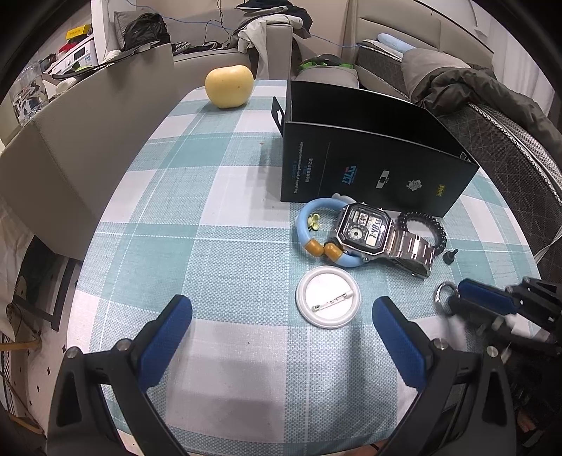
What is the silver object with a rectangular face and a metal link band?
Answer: It is a digital wristwatch.
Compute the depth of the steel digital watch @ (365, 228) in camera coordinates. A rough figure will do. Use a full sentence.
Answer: The camera sees the steel digital watch @ (365, 228) at a depth of 141 mm.
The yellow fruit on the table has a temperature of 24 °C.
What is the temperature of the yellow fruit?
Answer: 24 °C
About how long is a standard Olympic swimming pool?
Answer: An Olympic swimming pool is 50 metres long.
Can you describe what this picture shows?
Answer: Black gripper fingers with blue pads reach over a checked tablecloth holding an open box, a fruit, a watch and several small trinkets, with seating and bedding behind.
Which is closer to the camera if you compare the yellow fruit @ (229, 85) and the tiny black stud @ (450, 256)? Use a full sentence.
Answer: Comparing the yellow fruit @ (229, 85) and the tiny black stud @ (450, 256), the smaller distance from the camera belongs to the tiny black stud.
